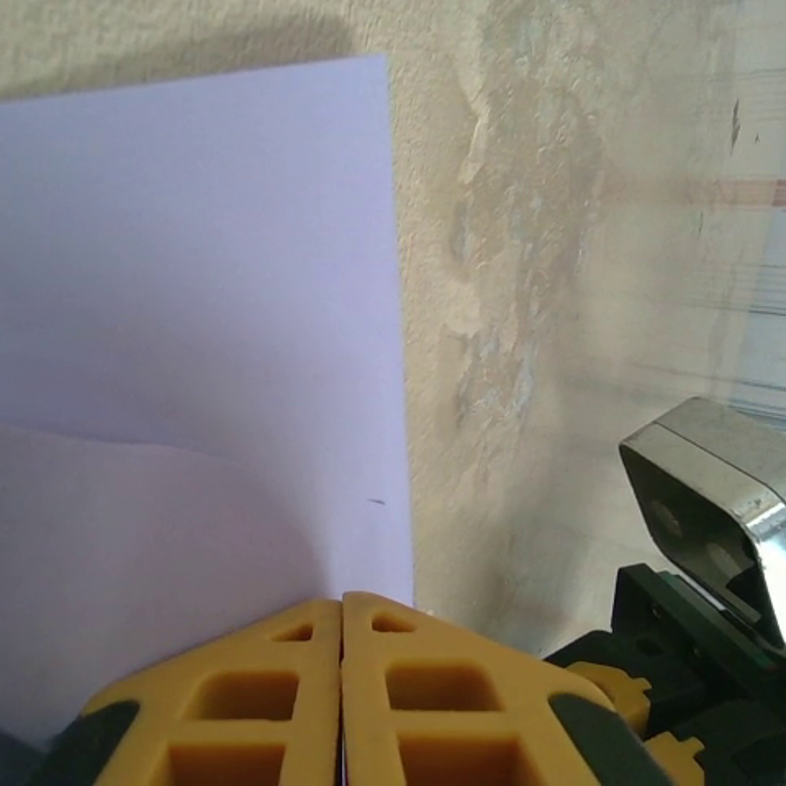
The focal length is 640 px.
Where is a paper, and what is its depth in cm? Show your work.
Position in the image: (159, 262)
Opposite edges: (85, 94), (119, 669)
Size in pixels = √((119 - 85)² + (669 - 94)²) = 576 px
Actual size ≈ 5.7 cm
Distance = focal length · actual size / size in pixels = 640 · 5.7 / 576 = 6.3 cm
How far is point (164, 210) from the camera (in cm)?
6.3
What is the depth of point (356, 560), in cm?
10.3
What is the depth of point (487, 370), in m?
0.134
